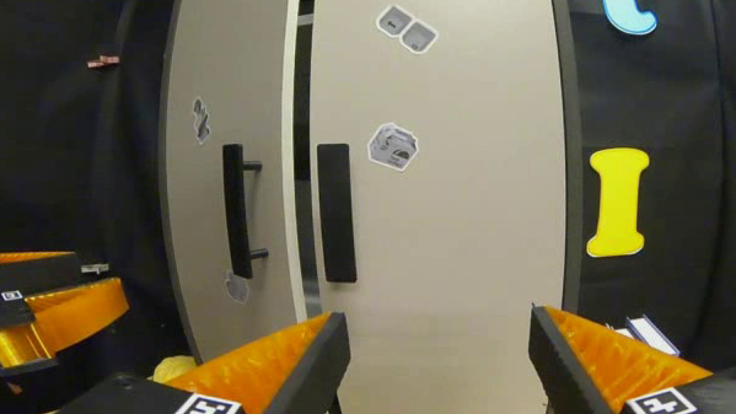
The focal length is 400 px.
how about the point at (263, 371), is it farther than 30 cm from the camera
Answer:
No.
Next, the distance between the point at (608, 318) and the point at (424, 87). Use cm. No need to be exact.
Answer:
96 cm.
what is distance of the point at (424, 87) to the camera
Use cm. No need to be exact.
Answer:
37 cm.
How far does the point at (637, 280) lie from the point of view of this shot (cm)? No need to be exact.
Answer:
88 cm.
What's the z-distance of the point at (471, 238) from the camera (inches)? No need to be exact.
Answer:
15 in.
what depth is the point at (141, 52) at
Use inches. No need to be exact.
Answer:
39 in.
